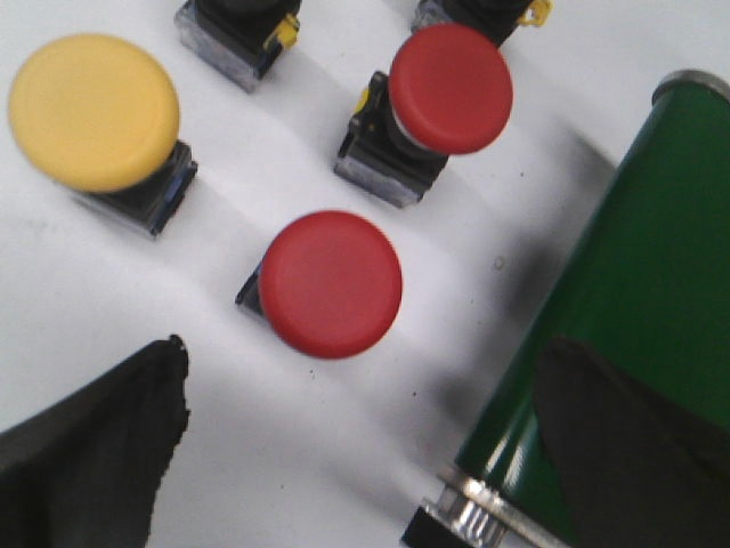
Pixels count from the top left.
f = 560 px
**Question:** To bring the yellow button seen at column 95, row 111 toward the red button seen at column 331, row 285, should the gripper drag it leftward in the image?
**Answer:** No

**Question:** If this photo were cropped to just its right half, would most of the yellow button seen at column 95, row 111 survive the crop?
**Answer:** No

